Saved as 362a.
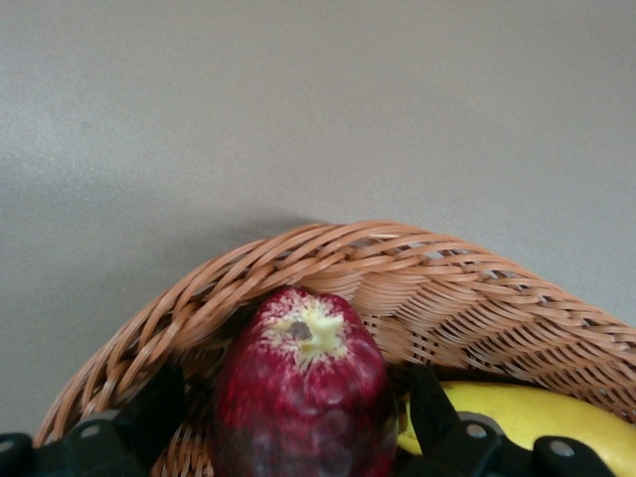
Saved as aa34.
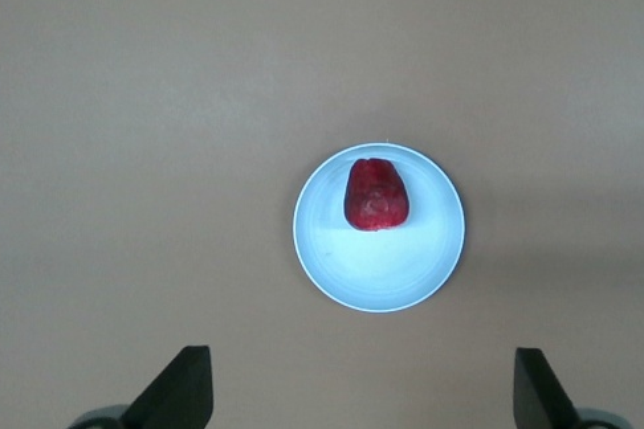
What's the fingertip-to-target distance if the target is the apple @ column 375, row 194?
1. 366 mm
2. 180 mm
1
